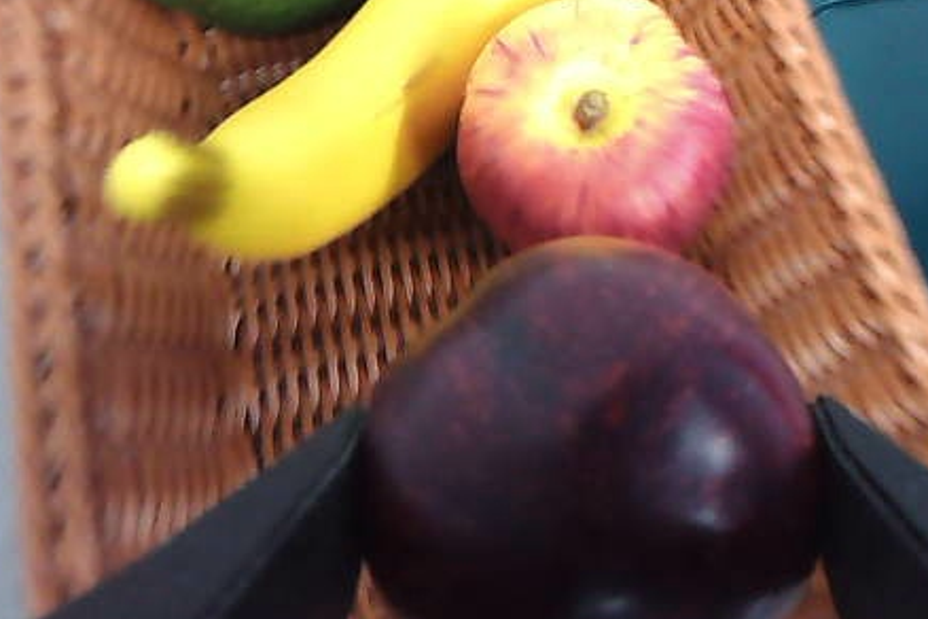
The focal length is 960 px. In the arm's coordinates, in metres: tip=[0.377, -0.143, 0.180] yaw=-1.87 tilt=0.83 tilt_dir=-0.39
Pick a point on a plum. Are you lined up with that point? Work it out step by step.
Plum: at (594, 471)
Where the gripper would land if lowered vertically: (602, 429)
Error right in the image ≈ -0.003 m
Error up in the image ≈ -0.010 m
Image right, in the arm's axes = (cos(yaw), sin(yaw)) = (cos(-1.87), sin(-1.87)) = (-0.295, -0.956)
Image up, in the arm's axes = (-sin(yaw), cos(yaw)) = (0.956, -0.295)
Move = error right × image right + error up × image up = -0.003 × (-0.295, -0.956) + (-0.010) × (0.956, -0.295) = (-0.009, 0.006) m
Target = tip + move = (0.377, -0.143) + (-0.009, 0.006) = (0.368, -0.137) m
Distance to move = √((-0.009)² + 0.006²) = 0.011 m
Lined up (within 0.02 m)? 0.011 < 0.02, so yes
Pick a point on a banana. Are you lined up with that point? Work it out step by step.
Banana: at (420, 7)
Where the gripper would land if lowered vertically: (602, 429)
Error right in the image ≈ -0.038 m
Error up in the image ≈ 0.130 m
Image right, in the arm's axes = (cos(yaw), sin(yaw)) = (cos(-1.87), sin(-1.87)) = (-0.295, -0.956)
Image up, in the arm's axes = (-sin(yaw), cos(yaw)) = (0.956, -0.295)
Move = error right × image right + error up × image up = -0.038 × (-0.295, -0.956) + 0.130 × (0.956, -0.295) = (0.135, -0.002) m
Target = tip + move = (0.377, -0.143) + (0.135, -0.002) = (0.512, -0.145) m
Distance to move = √(0.135² + (-0.002)²) = 0.135 m
Lined up (within 0.02 m)? 0.135 ≥ 0.02, so no
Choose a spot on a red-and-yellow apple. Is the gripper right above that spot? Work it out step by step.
Red-and-yellow apple: at (594, 119)
Where the gripper would land if lowered vertically: (602, 429)
Error right in the image ≈ 0.006 m
Error up in the image ≈ 0.089 m
Image right, in the arm's axes = (cos(yaw), sin(yaw)) = (cos(-1.87), sin(-1.87)) = (-0.295, -0.956)
Image up, in the arm's axes = (-sin(yaw), cos(yaw)) = (0.956, -0.295)
Move = error right × image right + error up × image up = 0.006 × (-0.295, -0.956) + 0.089 × (0.956, -0.295) = (0.083, -0.032) m
Target = tip + move = (0.377, -0.143) + (0.083, -0.032) = (0.460, -0.175) m
Distance to move = √(0.083² + (-0.032)²) = 0.089 m
Lined up (within 0.02 m)? 0.089 ≥ 0.02, so no
